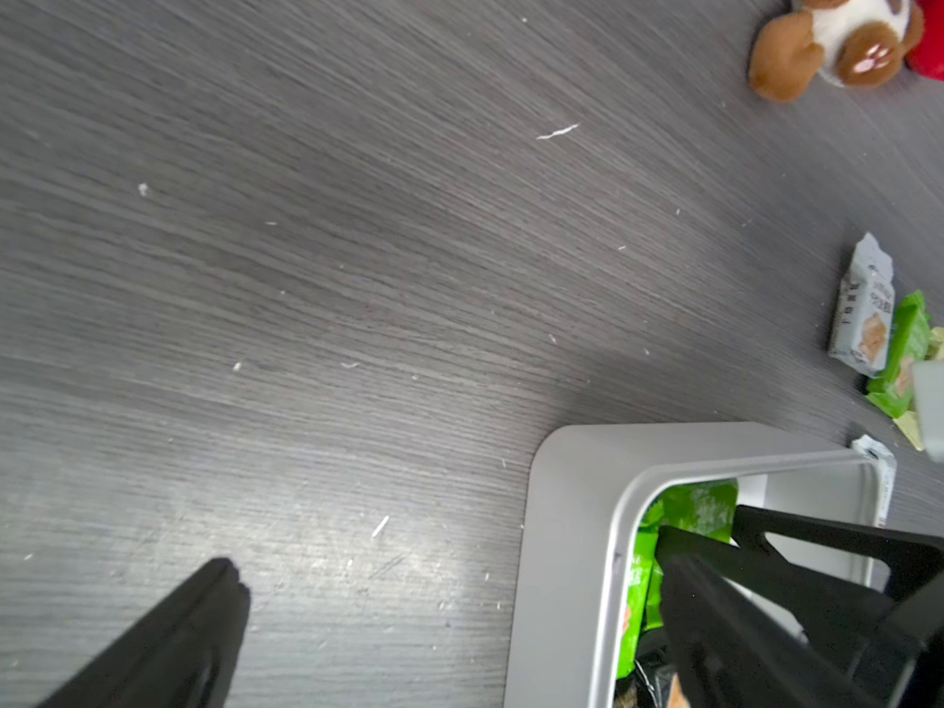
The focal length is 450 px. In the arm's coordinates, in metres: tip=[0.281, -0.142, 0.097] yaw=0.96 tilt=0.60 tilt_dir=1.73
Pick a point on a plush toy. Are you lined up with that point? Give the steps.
Plush toy: at (850, 31)
Spot straight below the gripper: (340, 463)
Gap right in the picture ≈ 0.264 m
Gap up in the picture ≈ 0.191 m
Picture right, in the arm's axes = (cos(yaw), sin(yaw)) = (cos(0.96), sin(0.96)) = (0.574, 0.819)
Picture up, in the arm's axes = (-sin(yaw), cos(yaw)) = (-0.819, 0.574)
Move = gap right × picture right + gap up × picture up = 0.264 × (0.574, 0.819) + 0.191 × (-0.819, 0.574) = (-0.005, 0.326) m
New position = tip + move = (0.281, -0.142) + (-0.005, 0.326) = (0.276, 0.184) m
Length of the move = √((-0.005)² + 0.326²) = 0.326 m
Lined up (within 0.02 m)? 0.326 ≥ 0.02, so no
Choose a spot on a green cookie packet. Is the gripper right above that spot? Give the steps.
Green cookie packet: at (890, 390)
Spot straight below the gripper: (340, 463)
Gap right in the picture ≈ 0.393 m
Gap up in the picture ≈ -0.003 m
Picture right, in the arm's axes = (cos(yaw), sin(yaw)) = (cos(0.96), sin(0.96)) = (0.574, 0.819)
Picture up, in the arm's axes = (-sin(yaw), cos(yaw)) = (-0.819, 0.574)
Move = gap right × picture right + gap up × picture up = 0.393 × (0.574, 0.819) + (-0.003) × (-0.819, 0.574) = (0.228, 0.320) m
New position = tip + move = (0.281, -0.142) + (0.228, 0.320) = (0.509, 0.178) m
Length of the move = √(0.228² + 0.320²) = 0.393 m
Lined up (within 0.02 m)? 0.393 ≥ 0.02, so no
